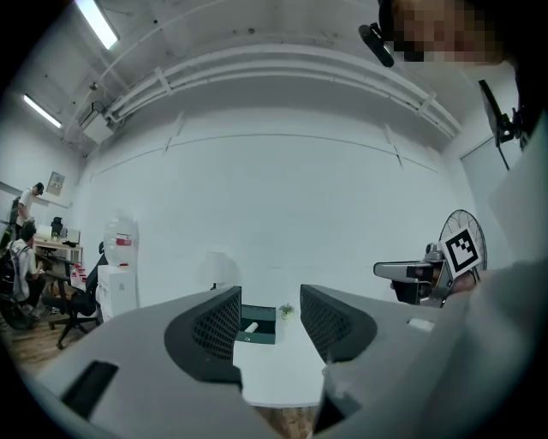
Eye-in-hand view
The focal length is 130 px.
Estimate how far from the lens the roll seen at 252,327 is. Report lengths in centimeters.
52.3 cm
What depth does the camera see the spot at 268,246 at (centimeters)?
86.9 cm
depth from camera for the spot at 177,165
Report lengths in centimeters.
105.6 cm
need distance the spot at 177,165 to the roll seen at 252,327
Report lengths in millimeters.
1471 mm
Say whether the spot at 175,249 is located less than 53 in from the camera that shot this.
yes
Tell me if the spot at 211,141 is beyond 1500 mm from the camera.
no
